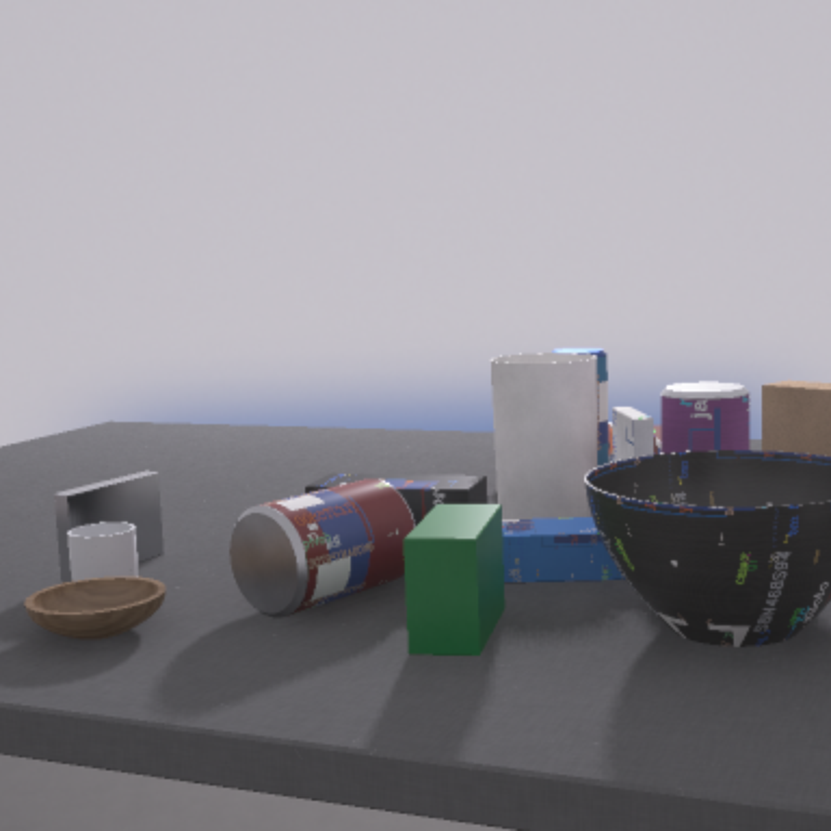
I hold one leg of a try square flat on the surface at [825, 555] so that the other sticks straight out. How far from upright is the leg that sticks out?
Around 68 degrees.
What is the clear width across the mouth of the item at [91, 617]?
Around 7.6 cm.
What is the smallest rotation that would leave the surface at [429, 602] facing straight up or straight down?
Around 90 degrees.
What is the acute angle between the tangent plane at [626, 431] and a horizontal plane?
Around 90 degrees.
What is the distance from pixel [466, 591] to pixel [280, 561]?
Around 14.3 cm.
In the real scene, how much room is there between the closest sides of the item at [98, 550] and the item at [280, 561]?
Around 9.6 cm.
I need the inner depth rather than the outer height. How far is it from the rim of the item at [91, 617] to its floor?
Around 2.2 cm.
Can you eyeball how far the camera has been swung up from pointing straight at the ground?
Around 82 degrees.
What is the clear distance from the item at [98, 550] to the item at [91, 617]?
Around 4.1 cm.
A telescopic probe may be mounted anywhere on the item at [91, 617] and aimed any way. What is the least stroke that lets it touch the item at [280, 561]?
Around 4.4 cm.
